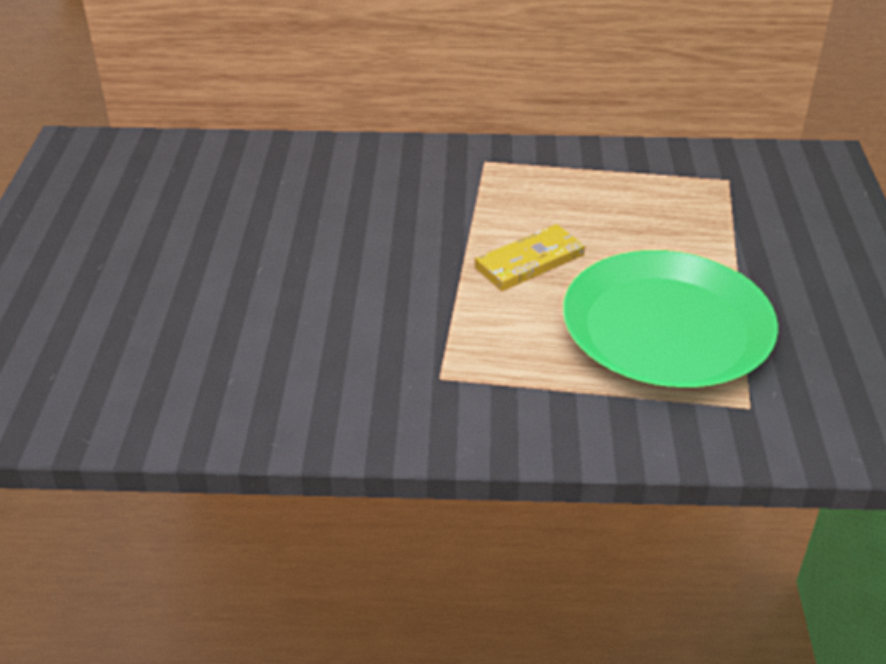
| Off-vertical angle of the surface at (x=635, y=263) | 52 degrees |
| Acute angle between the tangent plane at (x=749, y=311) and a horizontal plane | 37 degrees |
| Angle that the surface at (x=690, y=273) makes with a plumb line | 53 degrees |
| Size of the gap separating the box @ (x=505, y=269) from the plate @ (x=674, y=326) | 0.036 m |
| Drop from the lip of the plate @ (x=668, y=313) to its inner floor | 0.018 m |
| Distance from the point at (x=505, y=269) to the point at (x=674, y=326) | 0.180 m |
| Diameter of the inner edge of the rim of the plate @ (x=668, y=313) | 0.201 m |
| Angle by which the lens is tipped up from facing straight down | 49 degrees |
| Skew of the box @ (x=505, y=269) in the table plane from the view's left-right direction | 34 degrees |
